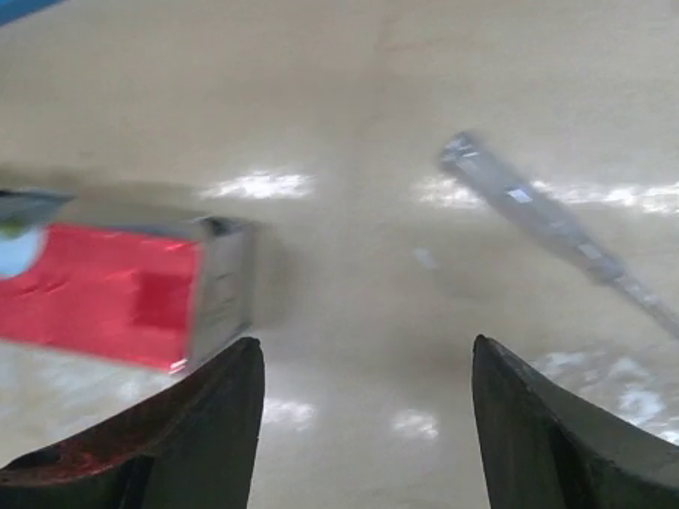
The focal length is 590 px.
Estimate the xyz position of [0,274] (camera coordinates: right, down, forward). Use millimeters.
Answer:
(-109, 7, 195)

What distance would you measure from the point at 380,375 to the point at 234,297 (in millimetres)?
60

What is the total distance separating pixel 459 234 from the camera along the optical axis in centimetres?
20.7

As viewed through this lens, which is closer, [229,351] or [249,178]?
[229,351]

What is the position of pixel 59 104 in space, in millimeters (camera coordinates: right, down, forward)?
(-110, -59, 241)

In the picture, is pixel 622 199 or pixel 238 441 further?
pixel 622 199

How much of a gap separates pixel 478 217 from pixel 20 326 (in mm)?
156

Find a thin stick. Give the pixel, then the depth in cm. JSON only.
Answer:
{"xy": [586, 256], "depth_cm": 19.7}

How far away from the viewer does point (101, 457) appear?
0.077 m

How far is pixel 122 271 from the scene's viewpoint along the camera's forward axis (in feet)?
0.609

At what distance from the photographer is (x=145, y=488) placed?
7.3 cm

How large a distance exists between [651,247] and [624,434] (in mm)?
130

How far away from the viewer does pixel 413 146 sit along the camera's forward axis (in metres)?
0.210

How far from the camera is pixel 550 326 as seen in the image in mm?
200

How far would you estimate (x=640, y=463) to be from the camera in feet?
0.225

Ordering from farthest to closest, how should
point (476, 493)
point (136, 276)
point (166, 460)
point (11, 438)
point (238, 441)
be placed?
point (11, 438), point (476, 493), point (136, 276), point (238, 441), point (166, 460)

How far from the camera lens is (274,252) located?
0.729ft

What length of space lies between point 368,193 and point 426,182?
0.84 inches
